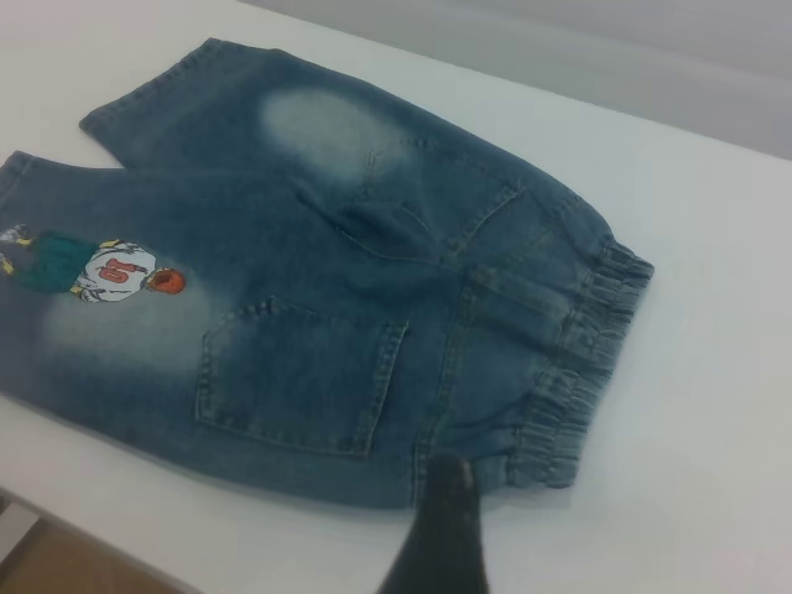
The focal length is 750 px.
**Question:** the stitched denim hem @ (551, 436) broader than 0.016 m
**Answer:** Yes.

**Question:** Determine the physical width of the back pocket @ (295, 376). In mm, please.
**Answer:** 124 mm.

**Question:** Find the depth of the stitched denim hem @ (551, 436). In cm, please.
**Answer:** 46.9 cm.

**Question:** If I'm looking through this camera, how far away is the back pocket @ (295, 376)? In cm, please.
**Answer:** 49.4 cm.

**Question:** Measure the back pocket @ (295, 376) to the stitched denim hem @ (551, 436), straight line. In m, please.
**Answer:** 0.168 m.

